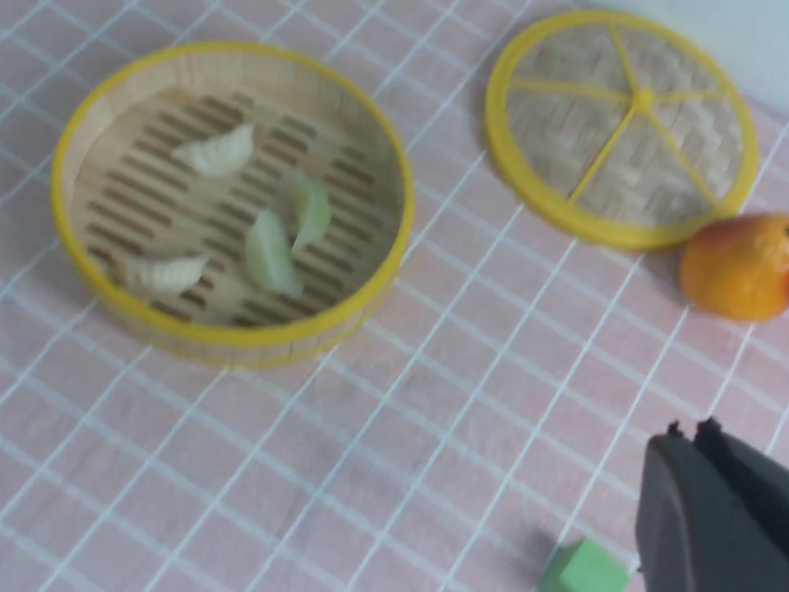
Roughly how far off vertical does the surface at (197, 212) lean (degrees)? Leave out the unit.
86

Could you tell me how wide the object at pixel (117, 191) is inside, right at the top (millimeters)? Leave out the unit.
209

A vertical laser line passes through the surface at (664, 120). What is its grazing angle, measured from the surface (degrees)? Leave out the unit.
86

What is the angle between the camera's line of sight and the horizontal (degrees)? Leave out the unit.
67

